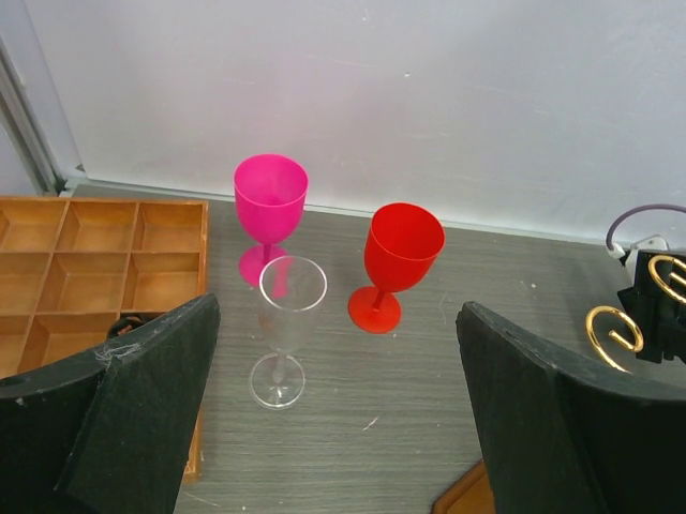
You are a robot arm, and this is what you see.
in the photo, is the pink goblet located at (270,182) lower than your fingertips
No.

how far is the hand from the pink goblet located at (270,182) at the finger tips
The pink goblet is located 39.1 cm from the end effector's fingertips.

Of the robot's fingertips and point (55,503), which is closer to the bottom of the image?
Point (55,503) is closer to the bottom edge than the robot's fingertips.

